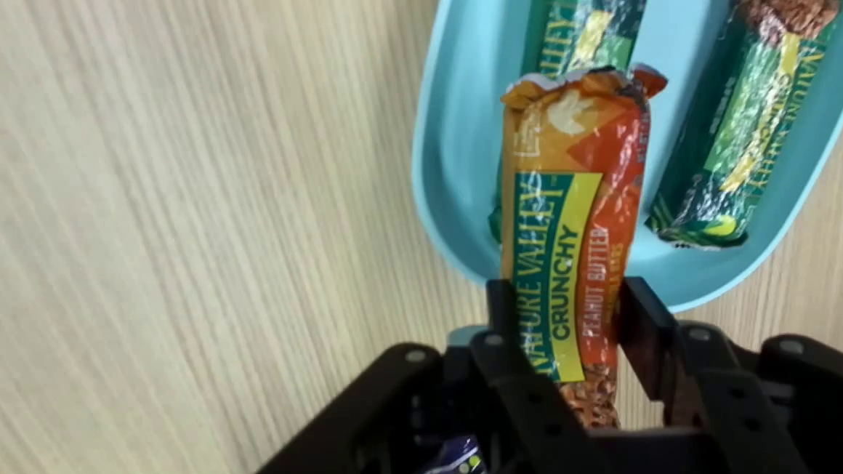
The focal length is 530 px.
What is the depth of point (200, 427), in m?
0.252
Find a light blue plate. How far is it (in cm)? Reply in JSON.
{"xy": [480, 27], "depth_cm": 21.1}
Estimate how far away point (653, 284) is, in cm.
26.2
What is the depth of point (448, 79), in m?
0.214
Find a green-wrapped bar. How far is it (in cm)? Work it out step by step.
Pixel: (770, 48)
Opposite edges: (694, 95), (787, 135)
Span in the image = sqrt((787 - 694)**2 + (135 - 95)**2) = 101 px
Actual span ~ 4.3 cm
Depth = focal length * actual span / span in the image = 530 * 4.3 / 101 = 22.6 cm
